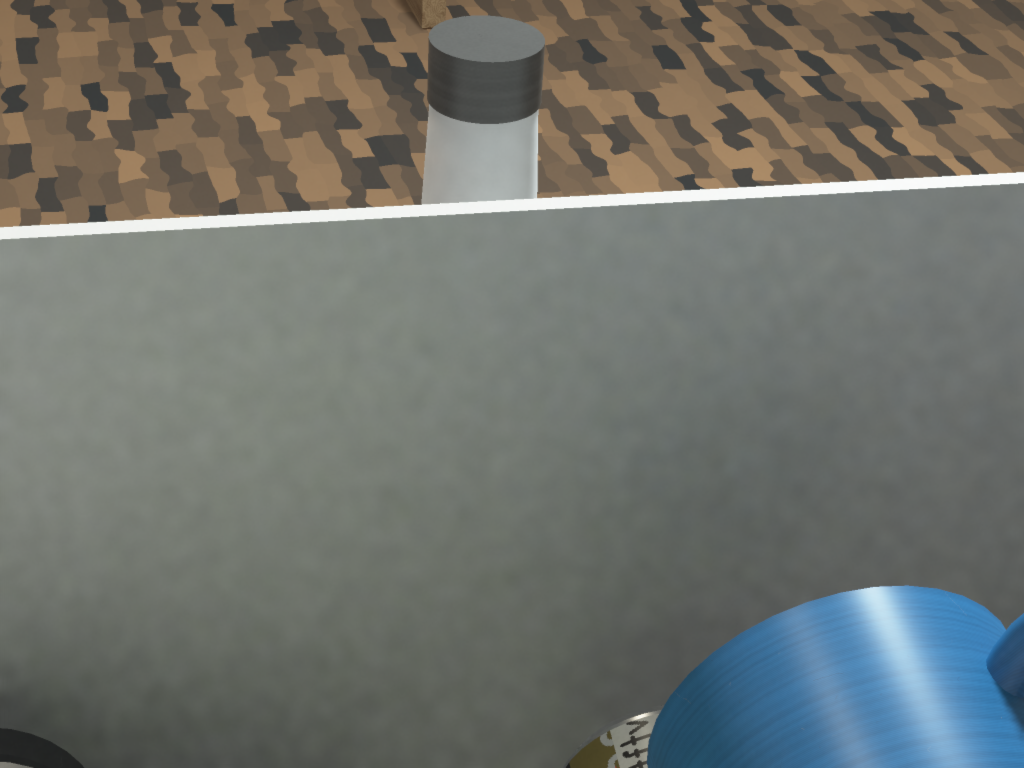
the spot at (693, 626) distance from lens: 49.6 cm
viewer distance to the spot at (1012, 611): 51.9 cm
the spot at (677, 725) camera distance: 37.3 cm
point-to-point distance the spot at (801, 562)–the spot at (610, 755): 8.7 cm
farther from viewpoint the spot at (771, 526) vs the spot at (183, 171): the spot at (183, 171)
distance camera to the spot at (801, 562): 49.1 cm
range to the spot at (610, 755): 43.7 cm
